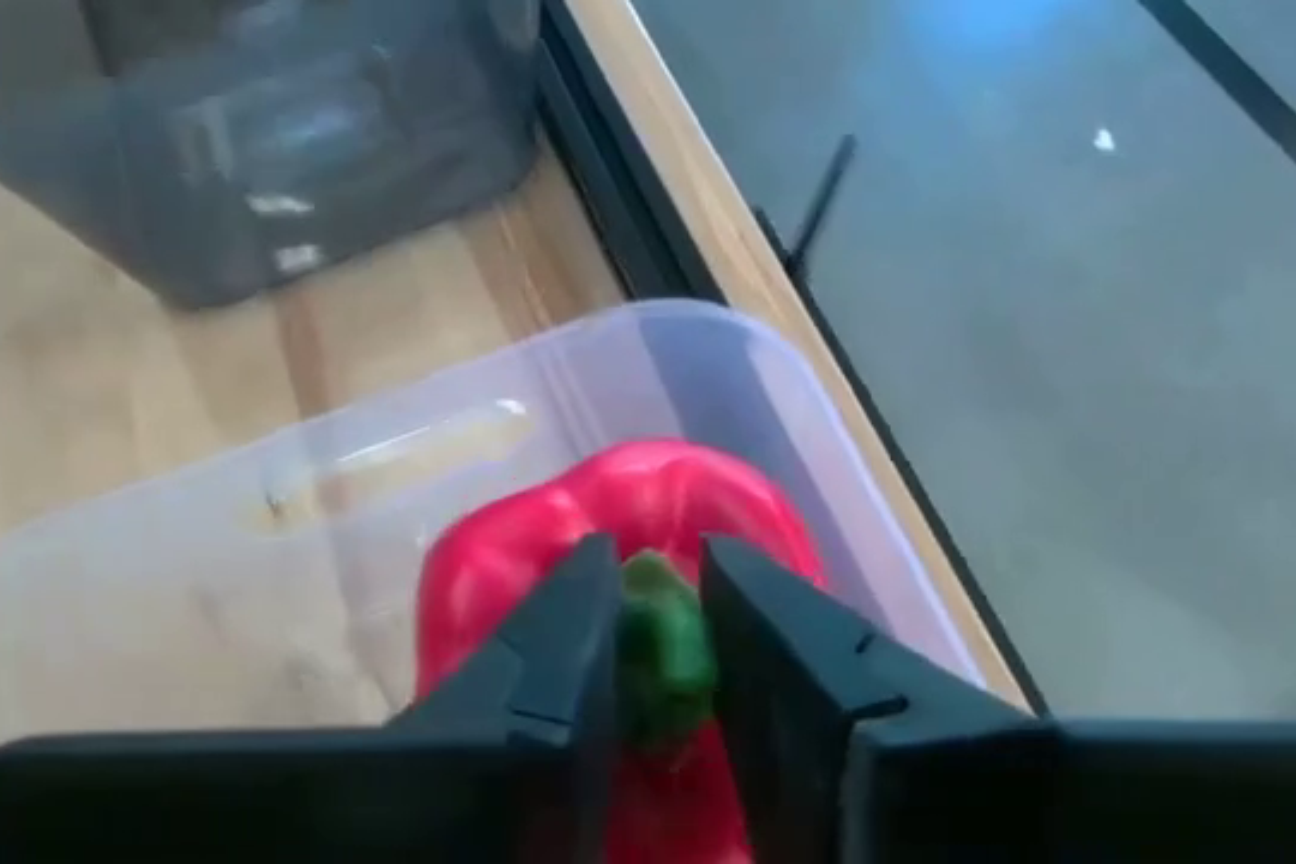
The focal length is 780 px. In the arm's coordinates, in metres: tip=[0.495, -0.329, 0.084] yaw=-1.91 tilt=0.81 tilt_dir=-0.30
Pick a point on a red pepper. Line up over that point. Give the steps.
Red pepper: at (661, 493)
Going straight down, the gripper lands at: (672, 568)
Gap right in the picture ≈ -0.001 m
Gap up in the picture ≈ 0.011 m
Picture right, in the arm's axes = (cos(yaw), sin(yaw)) = (cos(-1.91), sin(-1.91)) = (-0.333, -0.943)
Picture up, in the arm's axes = (-sin(yaw), cos(yaw)) = (0.943, -0.333)
Move = gap right × picture right + gap up × picture up = -0.001 × (-0.333, -0.943) + 0.011 × (0.943, -0.333) = (0.011, -0.003) m
Goal = tip + move = (0.495, -0.329) + (0.011, -0.003) = (0.506, -0.332) m
Distance to move = √(0.011² + (-0.003)²) = 0.011 m
Lined up before moving (within 0.02 m)? 0.011 < 0.02, so yes
